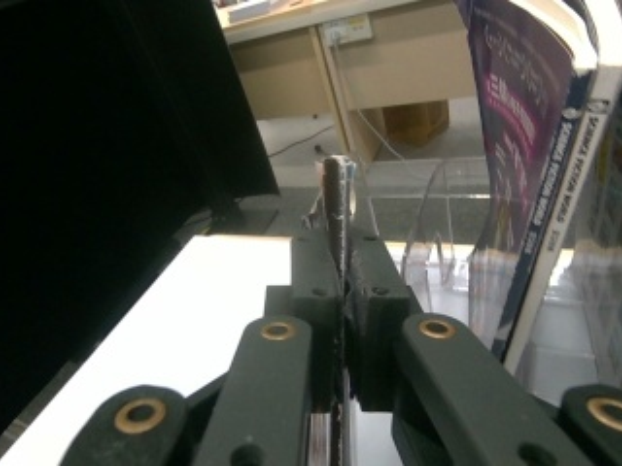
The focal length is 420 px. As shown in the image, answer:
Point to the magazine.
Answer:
[333,191]

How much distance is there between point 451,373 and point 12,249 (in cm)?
136.2

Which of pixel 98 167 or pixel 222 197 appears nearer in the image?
pixel 98 167

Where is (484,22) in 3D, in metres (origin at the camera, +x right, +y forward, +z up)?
(0.106, 0.262, 0.129)

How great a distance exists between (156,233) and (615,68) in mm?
1655

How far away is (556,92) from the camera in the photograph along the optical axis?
0.163 meters

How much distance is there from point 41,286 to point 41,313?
0.081 metres

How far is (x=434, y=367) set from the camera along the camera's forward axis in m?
0.062

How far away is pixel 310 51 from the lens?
1609 mm

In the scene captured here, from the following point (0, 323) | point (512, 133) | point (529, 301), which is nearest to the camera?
point (529, 301)

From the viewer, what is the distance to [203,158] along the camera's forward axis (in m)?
1.587

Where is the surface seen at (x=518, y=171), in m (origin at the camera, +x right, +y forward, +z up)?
(0.115, 0.240, 0.034)

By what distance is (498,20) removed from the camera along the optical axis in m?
0.238

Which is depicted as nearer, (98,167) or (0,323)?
(0,323)

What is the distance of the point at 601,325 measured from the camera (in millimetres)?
318

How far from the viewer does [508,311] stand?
218 millimetres

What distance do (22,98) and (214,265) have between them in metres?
0.974

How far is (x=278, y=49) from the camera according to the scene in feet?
5.411
